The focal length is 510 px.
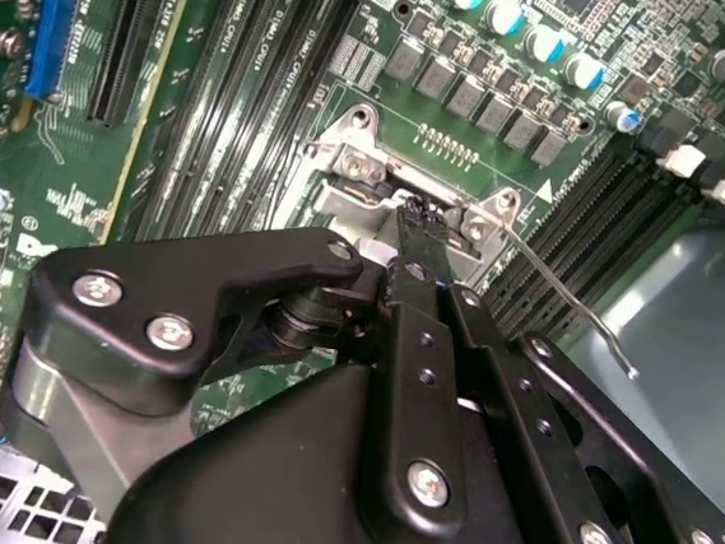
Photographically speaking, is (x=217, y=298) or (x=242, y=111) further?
(x=242, y=111)

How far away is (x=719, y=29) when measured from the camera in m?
0.14

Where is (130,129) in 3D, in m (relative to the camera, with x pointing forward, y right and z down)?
(0.157, -0.072, -0.044)

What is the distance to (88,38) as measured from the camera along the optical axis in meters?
0.14

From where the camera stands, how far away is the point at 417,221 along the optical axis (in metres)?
0.15

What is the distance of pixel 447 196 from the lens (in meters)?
0.16

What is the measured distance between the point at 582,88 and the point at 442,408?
10.8 centimetres

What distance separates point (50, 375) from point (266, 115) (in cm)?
10.4

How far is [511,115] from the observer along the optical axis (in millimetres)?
150

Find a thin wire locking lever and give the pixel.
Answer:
(572, 296)

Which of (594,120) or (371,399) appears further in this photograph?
(594,120)

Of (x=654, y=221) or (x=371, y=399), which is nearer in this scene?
(x=371, y=399)

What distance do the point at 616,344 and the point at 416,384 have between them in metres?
0.14

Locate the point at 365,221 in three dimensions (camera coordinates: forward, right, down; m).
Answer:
(0.163, 0.001, -0.017)

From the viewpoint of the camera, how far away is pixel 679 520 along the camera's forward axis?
0.267 ft

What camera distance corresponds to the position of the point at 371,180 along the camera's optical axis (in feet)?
0.53

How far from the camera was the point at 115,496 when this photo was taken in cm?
6.2

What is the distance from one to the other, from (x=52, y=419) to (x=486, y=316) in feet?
0.29
